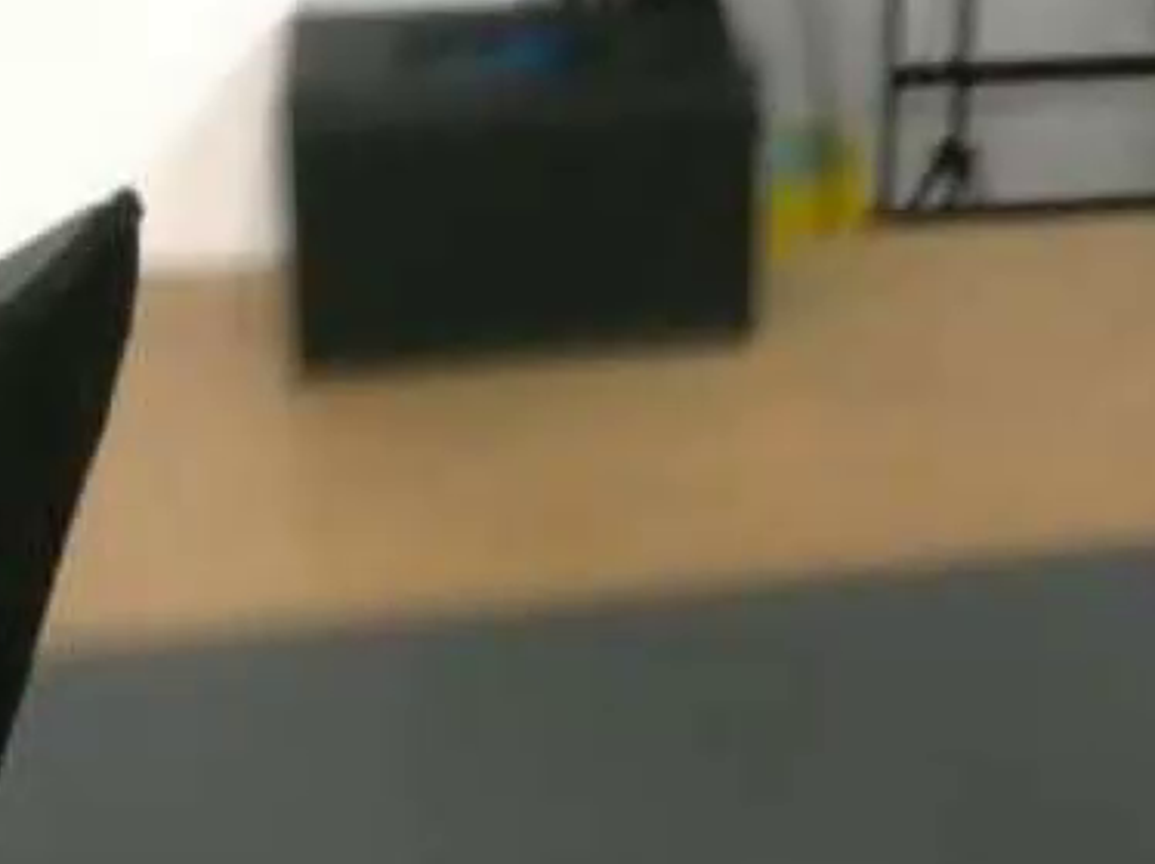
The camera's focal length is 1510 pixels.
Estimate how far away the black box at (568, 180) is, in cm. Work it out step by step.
Physical size ≈ 19.3 cm
Edge pixels: (292, 192), (755, 172)
Apparent size = √((755 − 292)² + (192 − 172)²) = 463 px
Distance = focal length × physical size / apparent size = 1510 × 19.3 / 463 = 62.9 cm
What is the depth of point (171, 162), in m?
0.742
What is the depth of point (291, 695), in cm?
45.8
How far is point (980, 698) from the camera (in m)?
0.456
